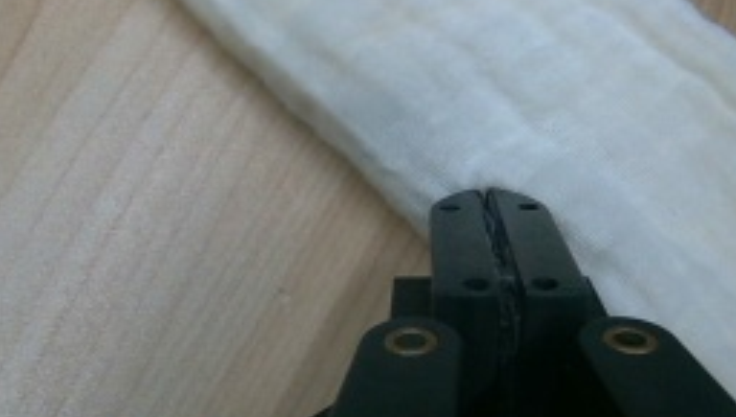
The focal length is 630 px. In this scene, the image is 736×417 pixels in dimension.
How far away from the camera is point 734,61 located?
0.398 feet

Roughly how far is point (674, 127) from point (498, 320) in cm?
6.0

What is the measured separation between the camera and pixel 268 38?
0.405 feet

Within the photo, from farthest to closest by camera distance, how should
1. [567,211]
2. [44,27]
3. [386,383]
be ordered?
[44,27]
[567,211]
[386,383]

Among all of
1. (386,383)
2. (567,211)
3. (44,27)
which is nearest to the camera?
(386,383)

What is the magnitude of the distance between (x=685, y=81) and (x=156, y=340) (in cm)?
10.6

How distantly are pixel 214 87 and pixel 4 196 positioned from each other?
0.040m

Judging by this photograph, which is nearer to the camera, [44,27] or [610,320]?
[610,320]

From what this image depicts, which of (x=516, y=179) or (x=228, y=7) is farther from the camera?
(x=228, y=7)

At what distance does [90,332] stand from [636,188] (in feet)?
0.307

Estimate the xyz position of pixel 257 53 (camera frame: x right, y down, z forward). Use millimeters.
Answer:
(-20, -29, 123)

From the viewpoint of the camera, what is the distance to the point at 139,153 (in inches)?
4.58

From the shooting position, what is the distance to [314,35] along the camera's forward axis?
0.403ft

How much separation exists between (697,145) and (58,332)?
0.114 m

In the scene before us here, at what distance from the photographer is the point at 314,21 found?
12.0 centimetres

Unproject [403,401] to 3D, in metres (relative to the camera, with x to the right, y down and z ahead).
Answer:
(0.004, 0.020, 0.063)

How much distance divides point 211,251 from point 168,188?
0.55 inches

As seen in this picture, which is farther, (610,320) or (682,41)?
(682,41)

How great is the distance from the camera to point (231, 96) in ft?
0.400

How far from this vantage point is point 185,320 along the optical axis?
0.346 feet

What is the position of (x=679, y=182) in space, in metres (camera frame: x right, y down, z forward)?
(0.055, -0.005, 0.106)

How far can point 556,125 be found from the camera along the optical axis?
109mm

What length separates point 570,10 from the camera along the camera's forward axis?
121mm
